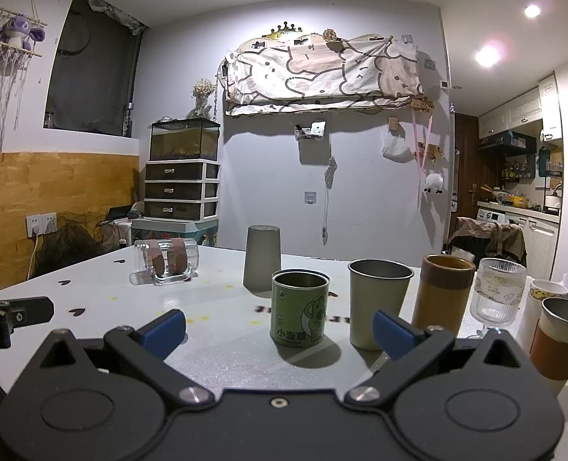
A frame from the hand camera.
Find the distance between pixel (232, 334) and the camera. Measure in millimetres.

377 mm.

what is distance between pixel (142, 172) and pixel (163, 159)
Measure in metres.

0.358 m.

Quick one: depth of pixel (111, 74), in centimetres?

133.3 cm.

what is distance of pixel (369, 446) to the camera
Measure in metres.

0.041 m.

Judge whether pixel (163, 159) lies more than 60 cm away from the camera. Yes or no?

Yes.

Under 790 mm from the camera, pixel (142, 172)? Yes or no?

No.

